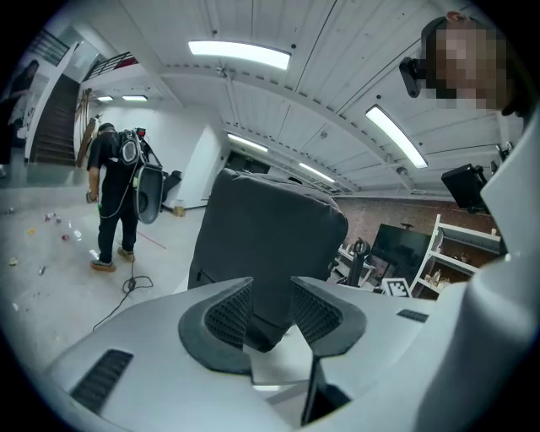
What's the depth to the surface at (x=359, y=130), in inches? 68.1 inches or so.
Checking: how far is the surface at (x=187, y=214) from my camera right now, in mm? Around 3201 millimeters.
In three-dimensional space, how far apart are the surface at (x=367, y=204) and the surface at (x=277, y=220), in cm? Around 447.5 centimeters, point to point.
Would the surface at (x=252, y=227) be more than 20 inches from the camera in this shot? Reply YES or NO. NO.
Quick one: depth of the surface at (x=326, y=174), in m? Close to 3.885 meters.
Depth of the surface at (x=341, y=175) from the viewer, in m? I'd estimate 3.917 meters.
